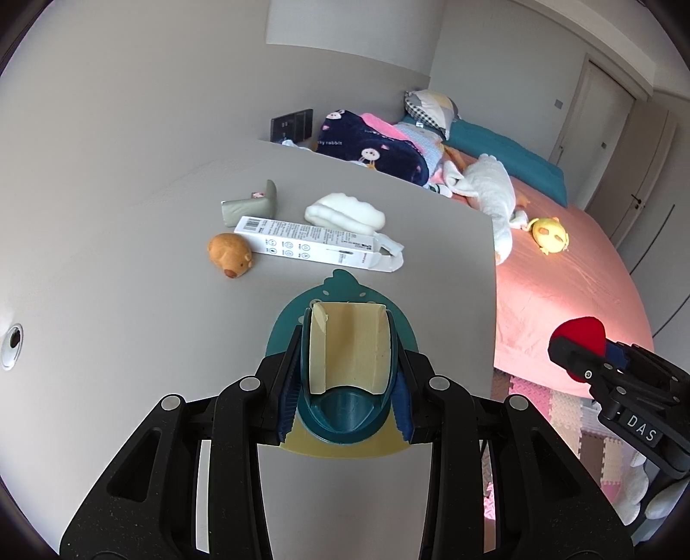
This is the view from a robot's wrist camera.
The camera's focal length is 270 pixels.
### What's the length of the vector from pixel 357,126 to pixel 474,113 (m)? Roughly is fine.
About 2.49 metres

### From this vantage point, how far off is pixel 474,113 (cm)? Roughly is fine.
About 223 centimetres

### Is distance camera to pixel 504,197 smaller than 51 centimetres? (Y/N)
N

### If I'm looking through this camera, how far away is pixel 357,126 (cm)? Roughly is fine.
About 62 centimetres

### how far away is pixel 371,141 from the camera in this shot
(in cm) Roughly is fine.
About 61 centimetres

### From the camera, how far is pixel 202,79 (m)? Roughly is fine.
About 0.29 metres

